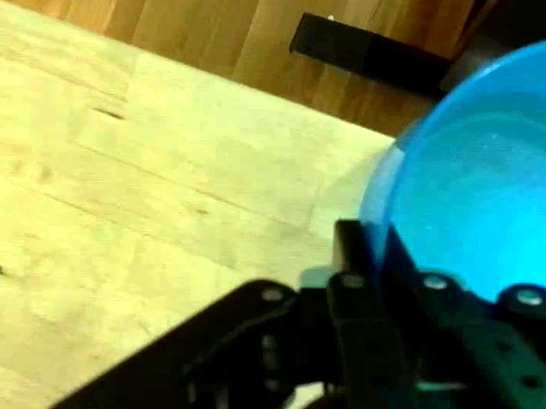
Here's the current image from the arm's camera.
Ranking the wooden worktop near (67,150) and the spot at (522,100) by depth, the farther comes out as the wooden worktop near (67,150).
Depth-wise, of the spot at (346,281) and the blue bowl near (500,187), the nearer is the spot at (346,281).
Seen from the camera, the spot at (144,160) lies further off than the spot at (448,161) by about 3.4 centimeters.
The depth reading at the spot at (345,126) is 21.6 centimeters.
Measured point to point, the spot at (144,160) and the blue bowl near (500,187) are 13.1 centimeters apart.
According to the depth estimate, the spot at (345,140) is 21.5 centimeters from the camera.
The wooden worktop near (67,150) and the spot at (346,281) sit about 14.4 centimeters from each other.
